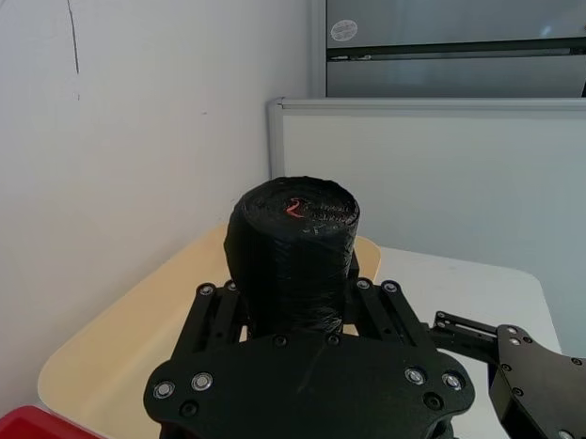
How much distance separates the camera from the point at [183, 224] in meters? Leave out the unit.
0.564
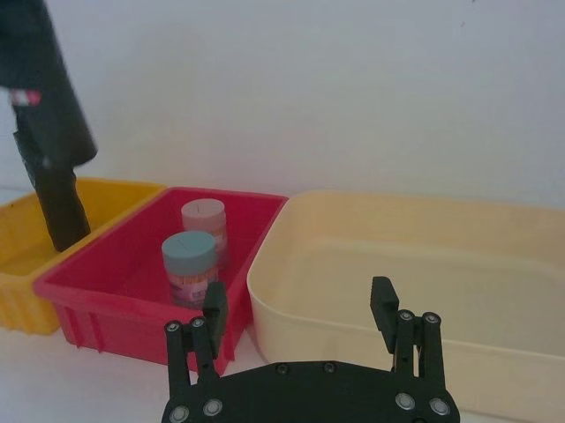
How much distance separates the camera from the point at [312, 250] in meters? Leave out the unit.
0.461
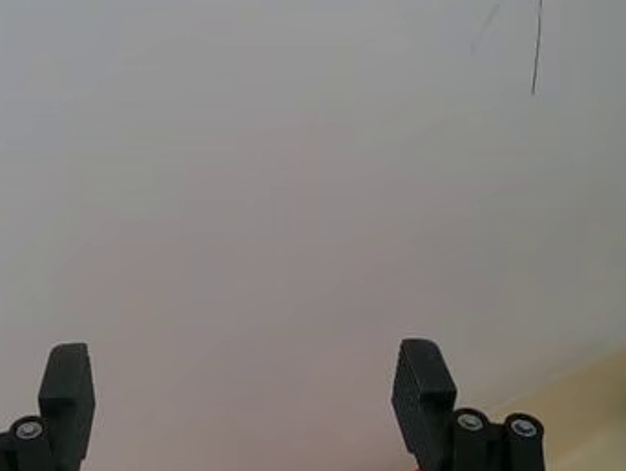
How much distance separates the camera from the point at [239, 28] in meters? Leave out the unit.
0.428
